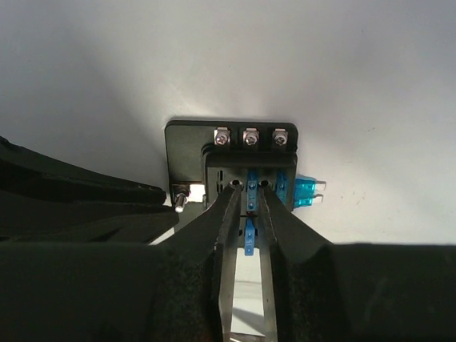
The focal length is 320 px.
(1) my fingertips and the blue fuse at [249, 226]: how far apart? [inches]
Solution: 1 inch
